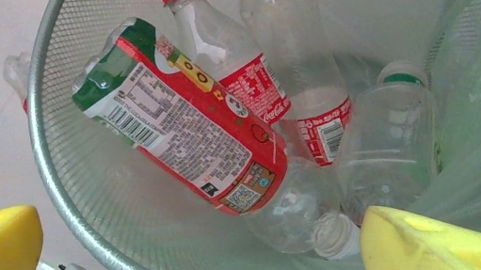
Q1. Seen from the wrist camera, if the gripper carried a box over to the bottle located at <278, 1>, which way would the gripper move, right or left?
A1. right

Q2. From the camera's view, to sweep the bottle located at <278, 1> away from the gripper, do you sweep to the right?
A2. yes

